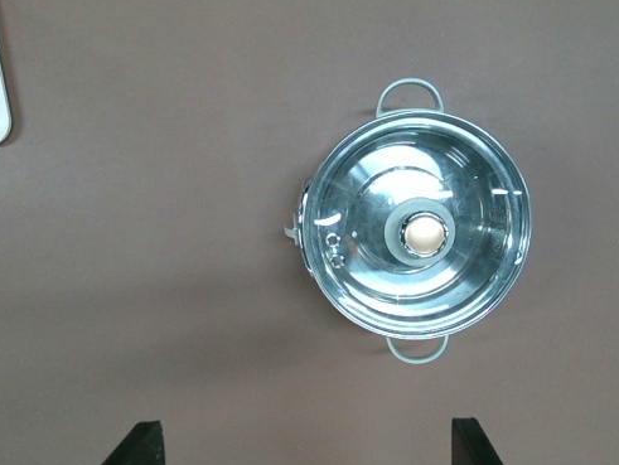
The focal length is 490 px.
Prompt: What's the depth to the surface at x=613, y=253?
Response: 24.5 in

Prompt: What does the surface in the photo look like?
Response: It is a plain, smooth brown surface that is mostly empty.

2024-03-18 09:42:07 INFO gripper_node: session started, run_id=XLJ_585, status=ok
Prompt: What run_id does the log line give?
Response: XLJ_585

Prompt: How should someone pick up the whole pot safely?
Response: Hold both side handles and keep it level so the lid doesn't slide off.

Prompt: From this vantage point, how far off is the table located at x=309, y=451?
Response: 26.8 in

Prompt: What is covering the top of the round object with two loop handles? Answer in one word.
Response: Lid

